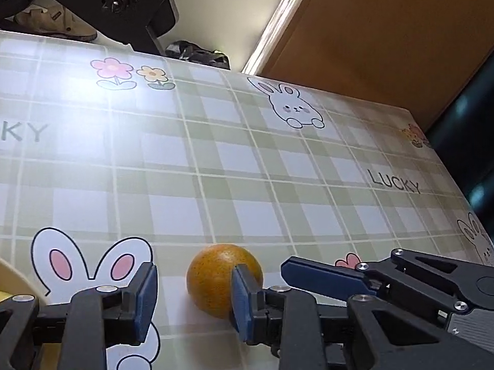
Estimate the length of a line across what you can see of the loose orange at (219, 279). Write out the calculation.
Actual span: about 4.2 cm
Endpoints: (196, 305), (246, 250)
Span in pixels = sqrt((246 - 196)^2 + (305 - 250)^2) = 74 px
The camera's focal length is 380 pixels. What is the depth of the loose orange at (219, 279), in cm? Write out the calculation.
Distance from the camera = focal length * actual span / span in pixels = 380 * 4.2 / 74 = 21.6 cm
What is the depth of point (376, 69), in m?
0.554
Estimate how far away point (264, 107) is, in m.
0.386
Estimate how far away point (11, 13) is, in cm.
97.9
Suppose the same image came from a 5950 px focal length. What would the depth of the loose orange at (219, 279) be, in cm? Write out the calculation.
Distance from the camera = focal length * actual span / span in pixels = 5950 * 4.2 / 74 = 337.7 cm
